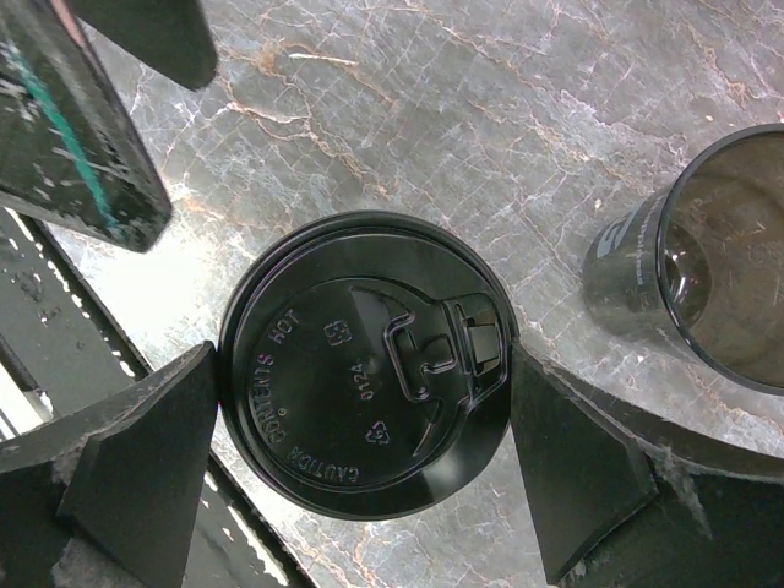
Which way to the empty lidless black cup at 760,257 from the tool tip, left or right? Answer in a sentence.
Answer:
In the photo, the empty lidless black cup at 760,257 is found to the right of the gripper.
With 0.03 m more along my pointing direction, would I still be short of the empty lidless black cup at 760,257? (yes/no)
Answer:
Yes
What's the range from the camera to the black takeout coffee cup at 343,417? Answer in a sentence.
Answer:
The depth at the black takeout coffee cup at 343,417 is 0.146 m.
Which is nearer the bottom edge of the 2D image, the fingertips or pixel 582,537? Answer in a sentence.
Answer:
Pixel 582,537 is closer to the bottom edge than the fingertips.
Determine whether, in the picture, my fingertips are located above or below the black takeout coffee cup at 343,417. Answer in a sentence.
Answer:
In the picture, the fingertips are above the black takeout coffee cup at 343,417.
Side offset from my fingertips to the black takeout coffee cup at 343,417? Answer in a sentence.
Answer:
Measured sideways from the fingers, the position of the black takeout coffee cup at 343,417 is 0.006 m to the left.
